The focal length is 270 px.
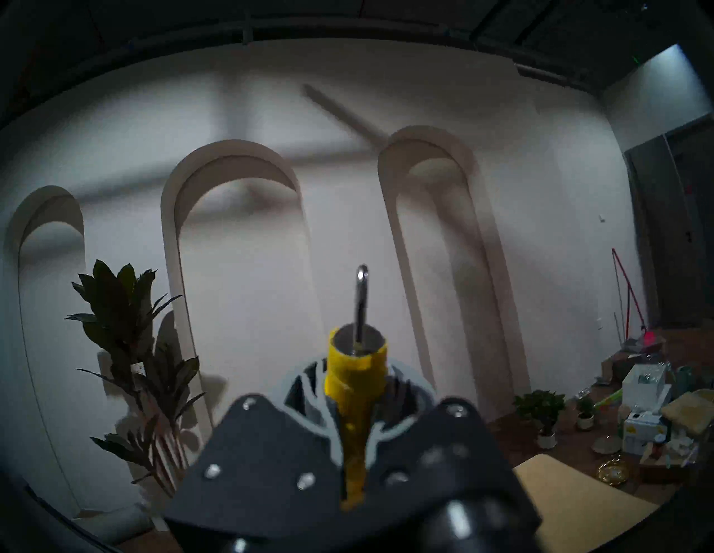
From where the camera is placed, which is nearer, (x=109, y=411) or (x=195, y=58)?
(x=109, y=411)

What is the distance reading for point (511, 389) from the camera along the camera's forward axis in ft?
6.301

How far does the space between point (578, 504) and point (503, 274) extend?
1.719m

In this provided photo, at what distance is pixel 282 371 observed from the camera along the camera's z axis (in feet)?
5.272

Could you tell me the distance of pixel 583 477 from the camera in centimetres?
36.4

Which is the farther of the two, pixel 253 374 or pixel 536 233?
pixel 536 233

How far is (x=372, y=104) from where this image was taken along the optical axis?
5.673ft

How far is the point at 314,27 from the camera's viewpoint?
170.4 cm

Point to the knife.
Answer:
[356, 380]

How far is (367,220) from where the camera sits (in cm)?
162.5

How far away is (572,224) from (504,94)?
1.223 metres

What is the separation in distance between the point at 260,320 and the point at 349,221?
2.628 ft

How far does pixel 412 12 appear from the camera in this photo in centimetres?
289.9

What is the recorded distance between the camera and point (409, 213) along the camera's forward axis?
1903 mm

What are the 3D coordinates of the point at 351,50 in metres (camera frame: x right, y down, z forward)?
(-0.013, -1.633, 1.753)

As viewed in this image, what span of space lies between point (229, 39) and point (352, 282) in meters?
1.912

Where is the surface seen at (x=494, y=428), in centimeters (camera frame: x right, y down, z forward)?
(98.8, 106.5, 175.5)
